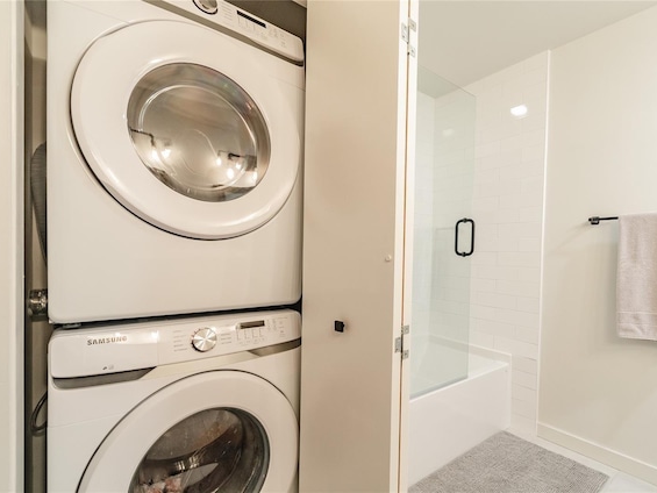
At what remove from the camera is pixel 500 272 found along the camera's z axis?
6.64 ft

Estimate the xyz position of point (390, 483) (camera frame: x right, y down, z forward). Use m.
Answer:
(0.14, 0.53, 0.69)

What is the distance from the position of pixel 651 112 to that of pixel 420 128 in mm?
1171

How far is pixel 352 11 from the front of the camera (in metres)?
0.80

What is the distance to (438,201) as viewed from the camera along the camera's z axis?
88.0 inches

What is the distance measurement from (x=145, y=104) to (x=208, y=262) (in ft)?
1.43

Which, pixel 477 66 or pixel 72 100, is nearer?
pixel 72 100

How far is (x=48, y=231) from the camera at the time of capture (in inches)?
28.0

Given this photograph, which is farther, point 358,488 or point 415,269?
point 415,269

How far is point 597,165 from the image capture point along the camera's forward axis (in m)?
1.61

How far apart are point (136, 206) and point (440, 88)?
6.52 ft

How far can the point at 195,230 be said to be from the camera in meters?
0.82

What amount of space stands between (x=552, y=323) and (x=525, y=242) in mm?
510

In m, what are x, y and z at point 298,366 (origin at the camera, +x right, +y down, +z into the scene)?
(-0.10, 0.39, 1.01)

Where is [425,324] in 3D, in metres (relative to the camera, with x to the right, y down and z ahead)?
(0.68, 0.55, 2.13)

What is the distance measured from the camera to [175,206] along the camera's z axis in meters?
0.80

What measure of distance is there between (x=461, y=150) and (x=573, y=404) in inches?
66.9

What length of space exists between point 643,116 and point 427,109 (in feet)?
3.62

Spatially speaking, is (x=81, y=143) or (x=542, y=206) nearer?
(x=81, y=143)

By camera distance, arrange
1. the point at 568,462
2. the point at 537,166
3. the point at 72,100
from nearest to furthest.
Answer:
the point at 72,100 < the point at 568,462 < the point at 537,166

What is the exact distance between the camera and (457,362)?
6.20 ft

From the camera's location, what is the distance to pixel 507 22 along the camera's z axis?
1.59 metres

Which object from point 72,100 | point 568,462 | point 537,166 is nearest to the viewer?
point 72,100
